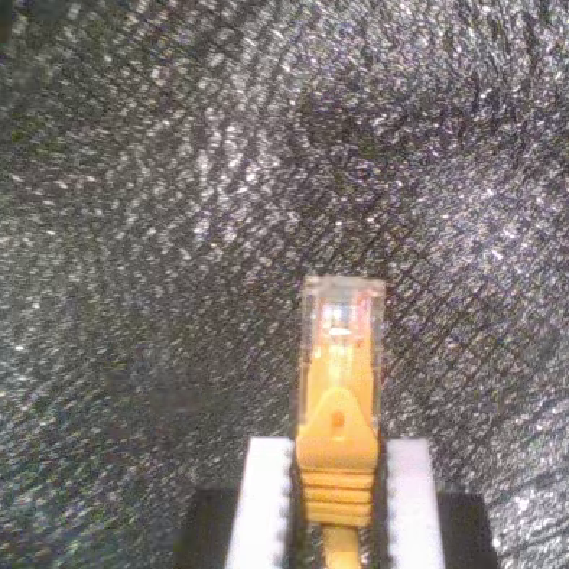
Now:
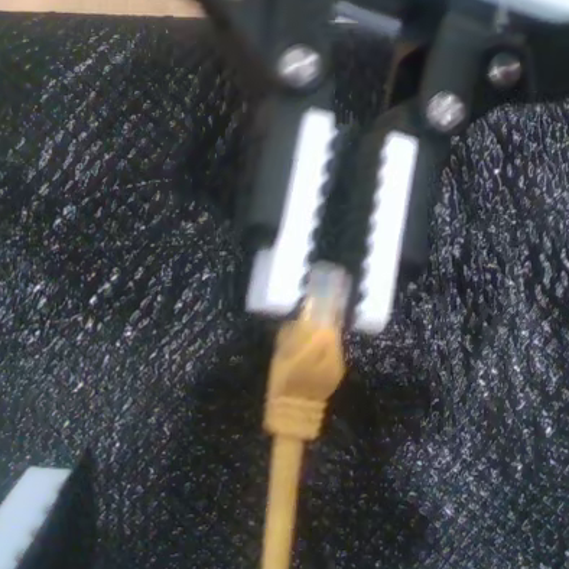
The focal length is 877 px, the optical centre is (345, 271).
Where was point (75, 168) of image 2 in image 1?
out of view
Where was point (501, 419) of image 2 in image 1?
out of view
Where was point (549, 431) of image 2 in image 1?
out of view
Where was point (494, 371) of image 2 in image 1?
out of view
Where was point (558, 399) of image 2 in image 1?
out of view
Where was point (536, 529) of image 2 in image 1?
out of view
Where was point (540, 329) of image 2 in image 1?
out of view
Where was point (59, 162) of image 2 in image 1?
out of view
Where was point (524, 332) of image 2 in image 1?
out of view
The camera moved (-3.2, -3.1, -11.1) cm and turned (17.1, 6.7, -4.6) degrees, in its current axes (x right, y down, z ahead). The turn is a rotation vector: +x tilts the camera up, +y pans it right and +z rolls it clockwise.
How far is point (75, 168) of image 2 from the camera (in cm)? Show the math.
In image 1: out of view, so can't triangulate
Depth ≈ 48.3 cm
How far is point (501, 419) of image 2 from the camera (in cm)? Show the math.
In image 1: out of view, so can't triangulate
Depth ≈ 46.3 cm
